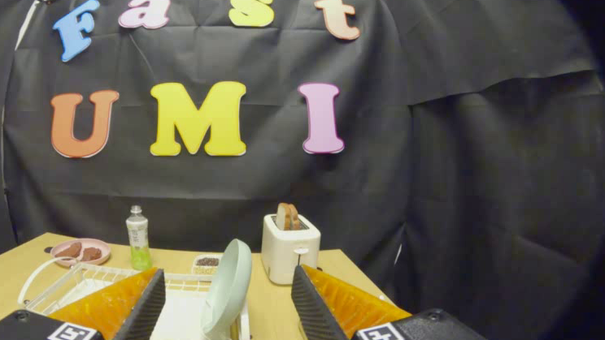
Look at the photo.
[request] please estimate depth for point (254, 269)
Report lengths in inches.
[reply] About 27.9 in from the camera.
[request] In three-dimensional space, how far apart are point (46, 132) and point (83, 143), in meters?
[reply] Approximately 0.204 m.
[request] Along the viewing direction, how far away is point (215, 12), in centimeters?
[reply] Roughly 82.6 cm from the viewpoint.
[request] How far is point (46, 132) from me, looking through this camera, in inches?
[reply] Looks like 25.2 in.
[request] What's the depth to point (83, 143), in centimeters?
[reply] 70.7 cm.
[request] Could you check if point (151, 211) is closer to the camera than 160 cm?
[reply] yes
